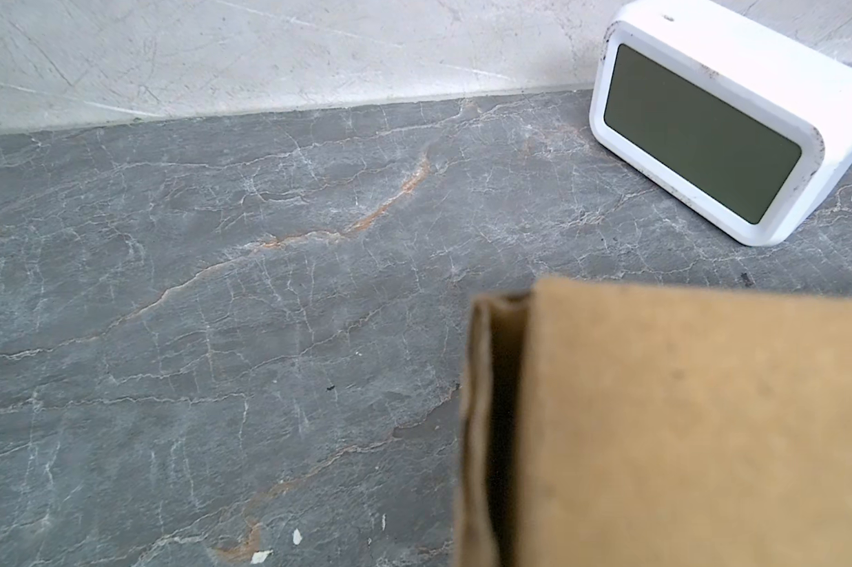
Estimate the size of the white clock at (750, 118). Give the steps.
Physical size ≈ 13.2 cm
Opposite edges: (613, 21), (837, 180)
Size in the image = √((837 - 613)² + (180 - 21)²) = 275 px
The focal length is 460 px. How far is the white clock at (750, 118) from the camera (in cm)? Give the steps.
Depth = focal length × physical size / size in the image = 460 × 13.2 / 275 = 22.1 cm
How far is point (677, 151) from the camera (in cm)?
25.6
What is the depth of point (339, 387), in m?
0.214
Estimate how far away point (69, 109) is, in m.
0.333
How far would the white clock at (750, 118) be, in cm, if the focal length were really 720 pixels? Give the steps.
Depth = focal length × physical size / size in the image = 720 × 13.2 / 275 = 34.6 cm
